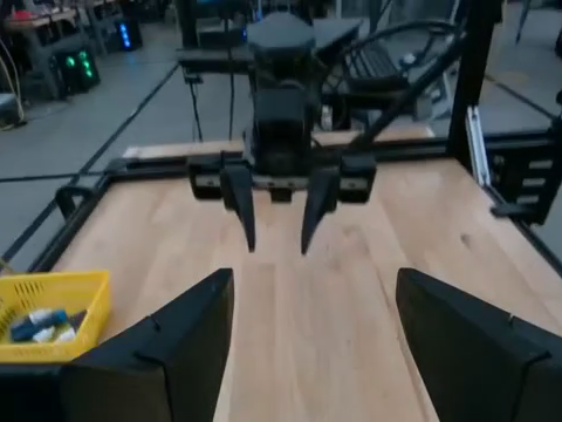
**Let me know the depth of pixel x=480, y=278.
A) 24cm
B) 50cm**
B)

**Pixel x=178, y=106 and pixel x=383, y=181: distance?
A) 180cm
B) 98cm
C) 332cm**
C)

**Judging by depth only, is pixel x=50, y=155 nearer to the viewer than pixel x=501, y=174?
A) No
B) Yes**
A)

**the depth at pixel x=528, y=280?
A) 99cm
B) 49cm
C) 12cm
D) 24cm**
B)

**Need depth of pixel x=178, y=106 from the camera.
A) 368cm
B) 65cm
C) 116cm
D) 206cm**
A)

